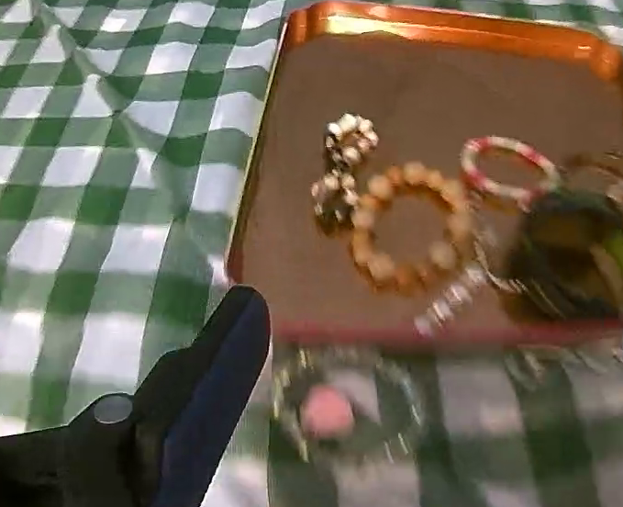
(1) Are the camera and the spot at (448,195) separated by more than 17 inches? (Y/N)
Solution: N.
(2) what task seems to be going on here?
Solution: probably sorting or picking up bracelets
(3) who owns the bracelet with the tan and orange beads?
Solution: can't tell from the photo
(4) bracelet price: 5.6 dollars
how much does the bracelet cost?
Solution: 5.6 dollars
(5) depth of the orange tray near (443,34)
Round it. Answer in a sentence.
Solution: Its depth is about 15 inches.
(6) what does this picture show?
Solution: a dark gripper finger is over a green and white checked cloth, next to a brown tray with an orange rim that holds several bracelets, and another bracelet with a round pink piece lies on the cloth.
